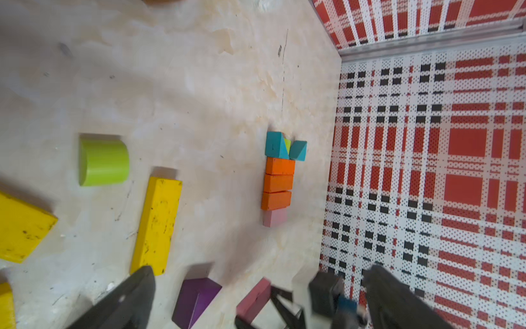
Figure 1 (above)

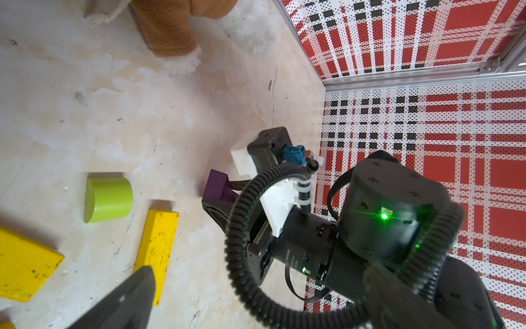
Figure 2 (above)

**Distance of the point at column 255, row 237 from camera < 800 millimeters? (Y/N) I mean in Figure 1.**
Y.

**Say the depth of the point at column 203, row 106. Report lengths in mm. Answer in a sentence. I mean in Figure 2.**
The depth of the point at column 203, row 106 is 276 millimeters.

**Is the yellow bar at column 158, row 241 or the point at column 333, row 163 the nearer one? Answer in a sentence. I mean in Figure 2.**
Of the yellow bar at column 158, row 241 and the point at column 333, row 163, the camera is closer to the yellow bar at column 158, row 241.

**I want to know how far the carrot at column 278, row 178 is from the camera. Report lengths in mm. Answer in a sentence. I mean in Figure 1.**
From where the picture was taken, the carrot at column 278, row 178 is about 398 millimeters away.

